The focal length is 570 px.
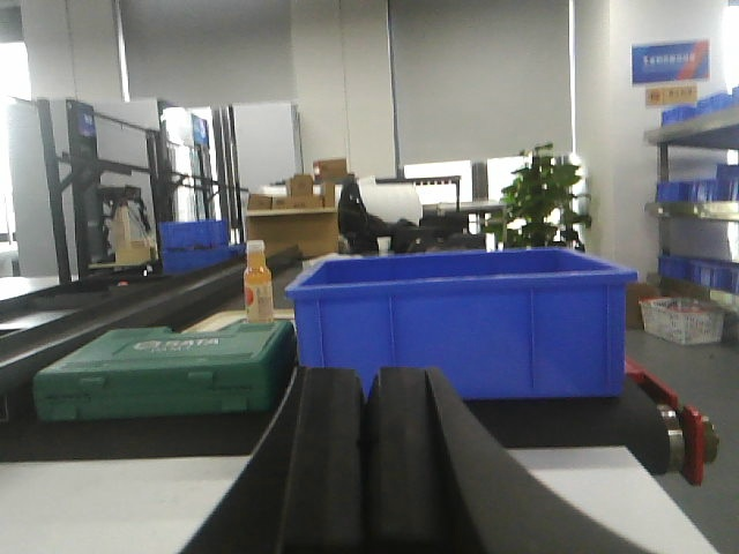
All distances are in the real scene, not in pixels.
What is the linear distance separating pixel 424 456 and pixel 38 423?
91.0cm

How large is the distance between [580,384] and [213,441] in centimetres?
50.6

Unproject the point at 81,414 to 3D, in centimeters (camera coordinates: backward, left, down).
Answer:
(-81.8, 40.6, 22.4)

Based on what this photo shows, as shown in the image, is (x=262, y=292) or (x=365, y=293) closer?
(x=365, y=293)

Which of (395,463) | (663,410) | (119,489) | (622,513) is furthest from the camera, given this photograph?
(663,410)

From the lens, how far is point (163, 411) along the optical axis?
816 millimetres

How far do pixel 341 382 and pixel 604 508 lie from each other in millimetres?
584

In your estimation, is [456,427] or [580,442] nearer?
[456,427]

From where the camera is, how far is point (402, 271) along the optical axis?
1093 mm

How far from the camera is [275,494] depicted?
8.2cm

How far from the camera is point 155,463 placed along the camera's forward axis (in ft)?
2.50

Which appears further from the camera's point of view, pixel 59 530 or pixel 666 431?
pixel 666 431

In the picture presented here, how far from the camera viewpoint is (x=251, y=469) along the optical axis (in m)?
0.09

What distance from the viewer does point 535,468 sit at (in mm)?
683

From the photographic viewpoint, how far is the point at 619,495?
0.61 meters

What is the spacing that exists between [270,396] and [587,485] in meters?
0.43

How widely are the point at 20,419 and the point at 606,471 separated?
802 mm

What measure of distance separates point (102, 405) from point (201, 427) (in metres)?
0.15

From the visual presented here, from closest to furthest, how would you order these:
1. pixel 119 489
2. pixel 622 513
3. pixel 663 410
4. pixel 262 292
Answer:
pixel 622 513, pixel 119 489, pixel 663 410, pixel 262 292

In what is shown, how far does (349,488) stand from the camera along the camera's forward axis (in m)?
0.08

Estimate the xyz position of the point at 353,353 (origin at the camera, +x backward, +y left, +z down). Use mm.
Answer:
(-795, 19, 134)

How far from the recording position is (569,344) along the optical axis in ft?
2.54

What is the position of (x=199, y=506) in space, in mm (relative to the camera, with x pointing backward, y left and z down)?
(-644, 188, 279)
